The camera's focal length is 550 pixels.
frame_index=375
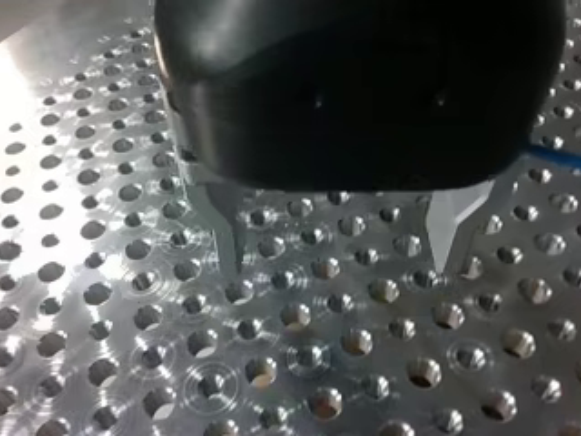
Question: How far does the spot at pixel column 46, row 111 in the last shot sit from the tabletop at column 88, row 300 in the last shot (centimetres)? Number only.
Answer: 10.8

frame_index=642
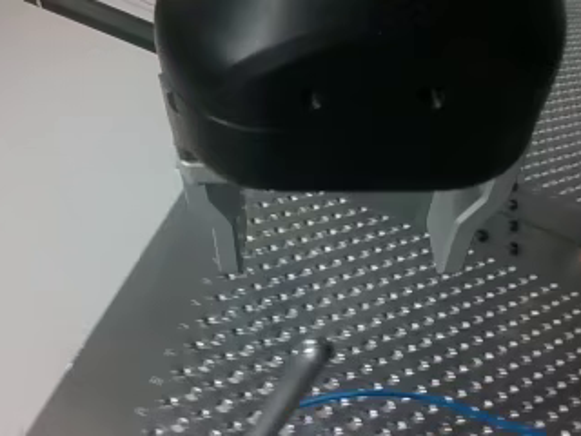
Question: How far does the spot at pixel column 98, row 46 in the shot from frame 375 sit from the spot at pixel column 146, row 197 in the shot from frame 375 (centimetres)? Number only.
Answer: 11.4

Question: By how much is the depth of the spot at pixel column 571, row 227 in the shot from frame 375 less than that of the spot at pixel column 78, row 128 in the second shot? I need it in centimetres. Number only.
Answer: 27.9

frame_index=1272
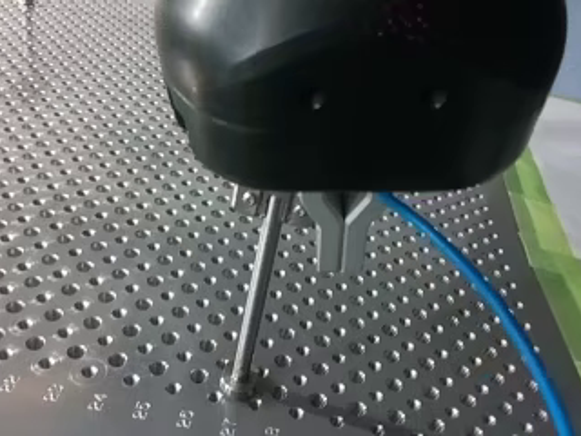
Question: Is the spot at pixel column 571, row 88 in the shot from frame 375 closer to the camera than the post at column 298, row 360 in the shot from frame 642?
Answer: no

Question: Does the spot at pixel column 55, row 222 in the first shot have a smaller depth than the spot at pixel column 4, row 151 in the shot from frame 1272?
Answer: yes

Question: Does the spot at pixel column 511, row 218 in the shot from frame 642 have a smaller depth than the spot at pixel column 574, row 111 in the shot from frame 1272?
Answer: yes

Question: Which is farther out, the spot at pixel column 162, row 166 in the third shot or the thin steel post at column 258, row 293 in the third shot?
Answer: spot at pixel column 162, row 166 in the third shot

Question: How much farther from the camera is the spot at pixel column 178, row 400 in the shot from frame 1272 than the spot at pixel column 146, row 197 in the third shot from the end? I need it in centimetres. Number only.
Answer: 5.2

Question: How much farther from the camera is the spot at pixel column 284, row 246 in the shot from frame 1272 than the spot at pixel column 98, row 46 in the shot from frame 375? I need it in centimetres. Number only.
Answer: 9.3

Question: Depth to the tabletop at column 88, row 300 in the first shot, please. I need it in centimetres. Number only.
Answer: 17.6

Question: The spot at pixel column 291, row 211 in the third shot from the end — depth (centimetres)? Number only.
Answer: 19.5

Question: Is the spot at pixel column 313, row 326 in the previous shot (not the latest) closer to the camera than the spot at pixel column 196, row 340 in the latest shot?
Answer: no

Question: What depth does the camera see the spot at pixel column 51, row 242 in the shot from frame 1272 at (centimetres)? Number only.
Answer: 32.9

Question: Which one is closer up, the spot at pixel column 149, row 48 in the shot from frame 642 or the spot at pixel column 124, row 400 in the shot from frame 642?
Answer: spot at pixel column 124, row 400 in the shot from frame 642

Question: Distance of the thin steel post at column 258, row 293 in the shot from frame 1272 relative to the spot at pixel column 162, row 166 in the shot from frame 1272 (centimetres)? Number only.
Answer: 22.2

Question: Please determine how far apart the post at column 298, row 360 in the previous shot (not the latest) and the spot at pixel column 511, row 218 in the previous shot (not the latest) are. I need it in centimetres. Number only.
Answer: 39.1

